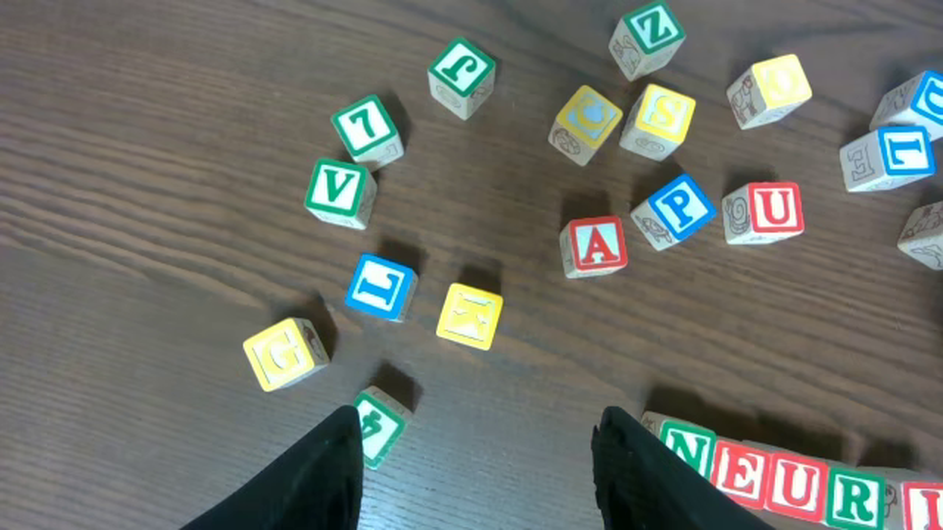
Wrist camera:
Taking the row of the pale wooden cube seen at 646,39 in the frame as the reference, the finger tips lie below it.
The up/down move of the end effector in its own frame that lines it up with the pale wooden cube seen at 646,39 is 69 millimetres up.
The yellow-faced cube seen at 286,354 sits 188 millimetres from the gripper's fingertips.
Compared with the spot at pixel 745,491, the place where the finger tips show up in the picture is higher.
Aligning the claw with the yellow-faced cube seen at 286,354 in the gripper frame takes 100 millimetres to the left and 82 millimetres down.
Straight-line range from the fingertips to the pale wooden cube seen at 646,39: 276 millimetres.
